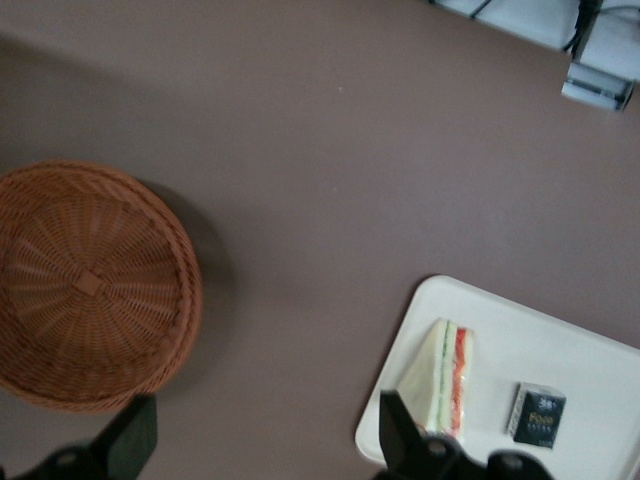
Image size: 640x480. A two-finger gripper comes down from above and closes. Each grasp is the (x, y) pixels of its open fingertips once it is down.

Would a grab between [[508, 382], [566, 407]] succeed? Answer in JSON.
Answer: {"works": true}

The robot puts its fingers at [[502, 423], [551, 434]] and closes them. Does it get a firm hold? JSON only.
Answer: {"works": true}

